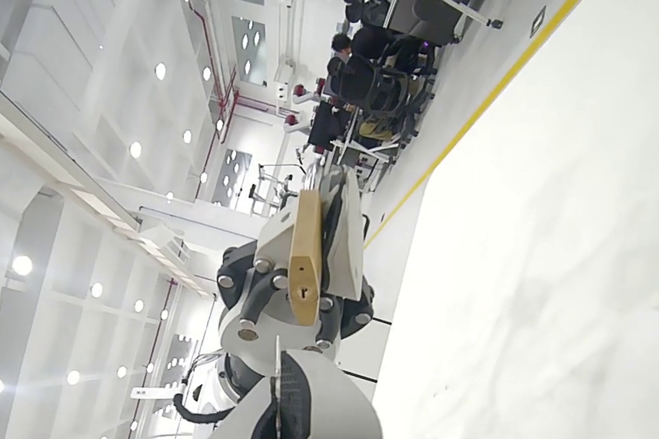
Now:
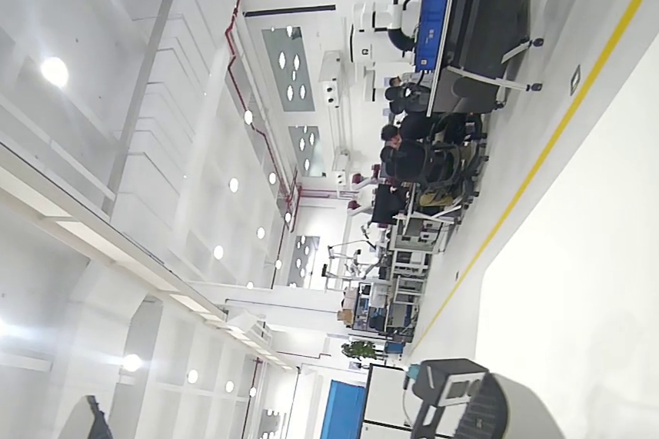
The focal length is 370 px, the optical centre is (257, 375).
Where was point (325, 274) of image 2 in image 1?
[253, 195]
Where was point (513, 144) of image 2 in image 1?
[460, 84]
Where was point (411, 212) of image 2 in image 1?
[349, 141]
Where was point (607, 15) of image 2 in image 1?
out of view
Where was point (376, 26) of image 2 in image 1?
out of view
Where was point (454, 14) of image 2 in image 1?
out of view
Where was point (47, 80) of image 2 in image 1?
out of view
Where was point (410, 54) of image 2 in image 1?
out of view
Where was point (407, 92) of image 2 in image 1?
out of view
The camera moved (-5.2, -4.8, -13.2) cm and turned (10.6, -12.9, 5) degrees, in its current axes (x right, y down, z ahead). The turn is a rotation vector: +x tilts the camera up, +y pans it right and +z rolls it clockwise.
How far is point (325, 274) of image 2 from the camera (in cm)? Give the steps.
In image 1: (253, 195)
Lens distortion: small
Corrected for the turn = (253, 195) rotated by (-10.6, 12.9, -5) degrees = (323, 269)
Shift in y = 269 - 274 = -5 px, too small to triangulate
Estimated depth: about 598.8 cm
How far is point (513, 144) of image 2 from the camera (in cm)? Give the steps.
In image 1: (460, 84)
Lens distortion: too large to triangulate
Estimated depth: about 281.9 cm
